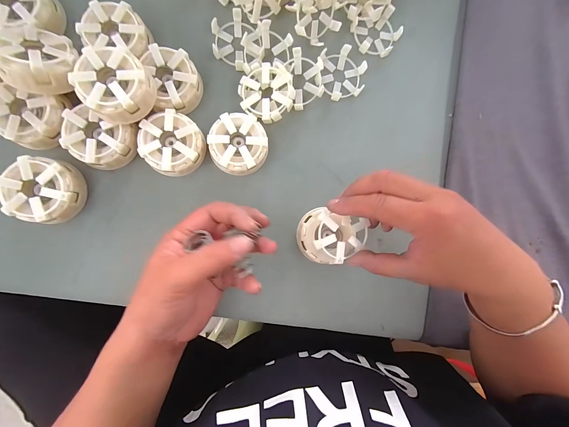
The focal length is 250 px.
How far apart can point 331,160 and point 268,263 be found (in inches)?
5.70

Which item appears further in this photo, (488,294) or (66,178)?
(66,178)

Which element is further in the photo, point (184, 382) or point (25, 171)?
point (184, 382)

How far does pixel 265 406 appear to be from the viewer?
228 mm

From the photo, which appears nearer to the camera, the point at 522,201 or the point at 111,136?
the point at 111,136

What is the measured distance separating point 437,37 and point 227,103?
27.6 centimetres

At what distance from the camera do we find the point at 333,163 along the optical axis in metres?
0.303

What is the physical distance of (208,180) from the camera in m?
0.285

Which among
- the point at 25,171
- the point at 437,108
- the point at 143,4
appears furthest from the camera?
the point at 437,108

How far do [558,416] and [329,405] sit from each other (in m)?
0.208

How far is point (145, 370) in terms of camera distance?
20.1cm

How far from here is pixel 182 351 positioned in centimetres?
23.3

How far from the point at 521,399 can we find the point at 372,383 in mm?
153

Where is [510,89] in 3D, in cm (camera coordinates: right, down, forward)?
(28.8, -15.7, 31.6)

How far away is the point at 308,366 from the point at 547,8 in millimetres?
538

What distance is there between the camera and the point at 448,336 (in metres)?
0.297

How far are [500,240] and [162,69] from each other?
346mm

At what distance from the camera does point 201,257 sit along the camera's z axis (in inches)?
7.28

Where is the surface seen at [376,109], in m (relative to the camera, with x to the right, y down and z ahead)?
(0.113, -0.127, 0.305)

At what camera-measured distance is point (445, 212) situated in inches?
7.25

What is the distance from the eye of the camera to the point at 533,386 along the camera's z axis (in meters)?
0.238

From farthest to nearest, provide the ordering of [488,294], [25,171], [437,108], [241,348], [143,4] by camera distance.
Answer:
1. [241,348]
2. [437,108]
3. [143,4]
4. [25,171]
5. [488,294]

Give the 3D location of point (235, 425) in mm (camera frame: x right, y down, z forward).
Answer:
(-42, 184, 216)
